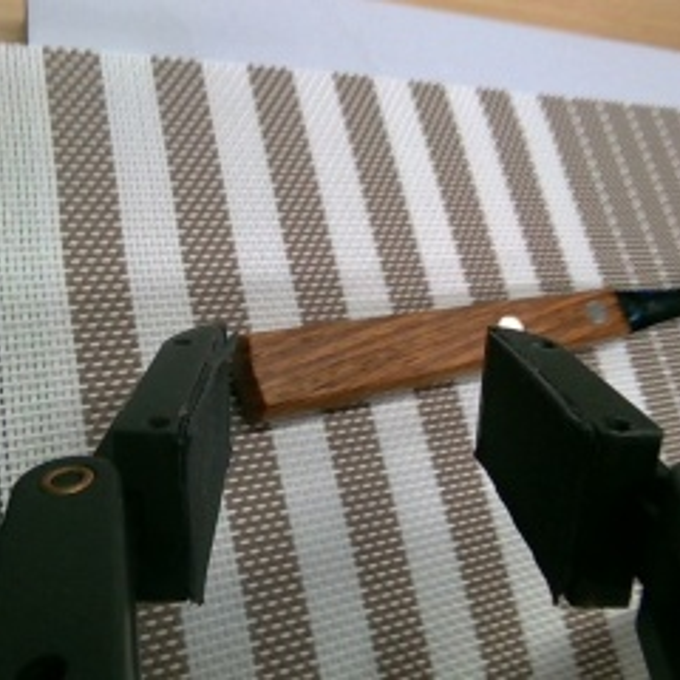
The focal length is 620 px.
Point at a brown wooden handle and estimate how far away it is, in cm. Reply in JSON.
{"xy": [313, 366], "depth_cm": 11.7}
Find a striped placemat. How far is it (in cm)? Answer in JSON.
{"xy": [256, 196], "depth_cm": 13.7}
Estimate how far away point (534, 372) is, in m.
0.084
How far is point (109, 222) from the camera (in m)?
0.123
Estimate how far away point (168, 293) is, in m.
0.123
